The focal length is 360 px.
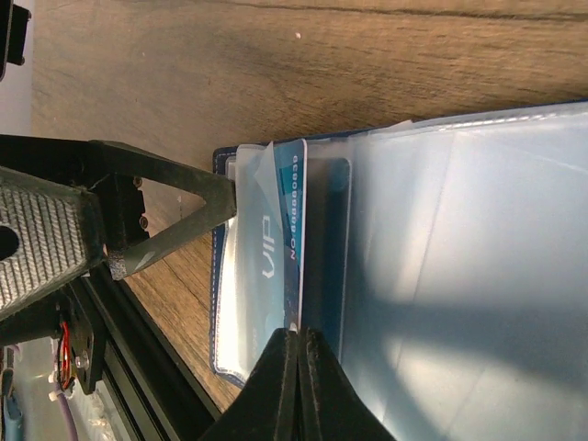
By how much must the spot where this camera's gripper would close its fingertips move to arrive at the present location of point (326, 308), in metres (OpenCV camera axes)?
(0.009, -0.007, 0.015)

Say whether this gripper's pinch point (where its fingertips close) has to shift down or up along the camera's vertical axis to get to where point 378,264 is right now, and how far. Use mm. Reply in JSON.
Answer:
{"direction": "up", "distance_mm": 23}

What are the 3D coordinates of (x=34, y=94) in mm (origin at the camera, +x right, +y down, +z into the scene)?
(-330, -161, 453)

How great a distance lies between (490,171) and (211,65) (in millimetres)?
139

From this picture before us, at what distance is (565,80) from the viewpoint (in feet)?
0.246

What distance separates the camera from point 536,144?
6.7 cm

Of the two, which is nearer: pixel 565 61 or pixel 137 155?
pixel 565 61

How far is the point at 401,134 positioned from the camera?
92 millimetres

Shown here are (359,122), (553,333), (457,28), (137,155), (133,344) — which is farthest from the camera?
(133,344)

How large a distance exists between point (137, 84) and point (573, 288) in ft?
0.804

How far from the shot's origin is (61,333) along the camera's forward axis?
333 mm

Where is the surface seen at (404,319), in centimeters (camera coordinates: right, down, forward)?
(2.8, 2.5, 9.0)

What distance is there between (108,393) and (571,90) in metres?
0.336

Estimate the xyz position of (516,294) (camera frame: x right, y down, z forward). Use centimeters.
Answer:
(4.4, 1.4, 6.9)

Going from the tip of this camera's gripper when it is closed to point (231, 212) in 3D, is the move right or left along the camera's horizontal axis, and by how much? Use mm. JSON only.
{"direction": "left", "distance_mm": 26}

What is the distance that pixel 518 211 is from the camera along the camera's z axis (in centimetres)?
6.8

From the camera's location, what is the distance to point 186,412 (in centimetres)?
20.6

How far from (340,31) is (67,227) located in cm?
9.8

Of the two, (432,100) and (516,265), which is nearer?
(516,265)

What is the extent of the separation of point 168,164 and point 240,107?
0.129 ft

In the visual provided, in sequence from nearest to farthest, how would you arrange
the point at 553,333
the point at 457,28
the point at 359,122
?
the point at 553,333, the point at 457,28, the point at 359,122

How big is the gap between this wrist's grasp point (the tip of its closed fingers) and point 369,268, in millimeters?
29

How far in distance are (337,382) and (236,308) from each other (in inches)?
3.51

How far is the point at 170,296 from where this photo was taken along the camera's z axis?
0.206 metres

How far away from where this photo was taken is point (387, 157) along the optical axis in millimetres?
93

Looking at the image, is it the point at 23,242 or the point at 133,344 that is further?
the point at 133,344

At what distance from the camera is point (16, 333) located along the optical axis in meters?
0.308
